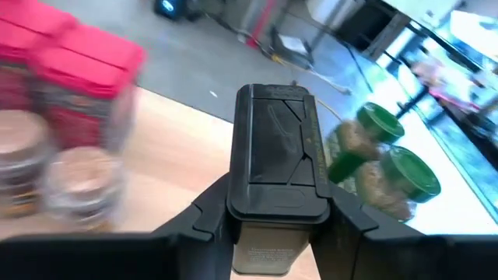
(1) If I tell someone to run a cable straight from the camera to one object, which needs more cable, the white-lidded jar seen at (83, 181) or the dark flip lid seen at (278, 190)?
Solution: the white-lidded jar
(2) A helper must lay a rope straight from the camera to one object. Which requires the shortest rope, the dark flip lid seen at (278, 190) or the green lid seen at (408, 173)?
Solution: the dark flip lid
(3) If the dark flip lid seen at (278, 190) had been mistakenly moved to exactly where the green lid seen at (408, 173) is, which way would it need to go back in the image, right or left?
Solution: left
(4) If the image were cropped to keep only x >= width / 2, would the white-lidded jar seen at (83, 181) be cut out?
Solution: yes
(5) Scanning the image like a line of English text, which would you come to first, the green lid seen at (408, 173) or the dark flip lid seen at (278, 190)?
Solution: the dark flip lid
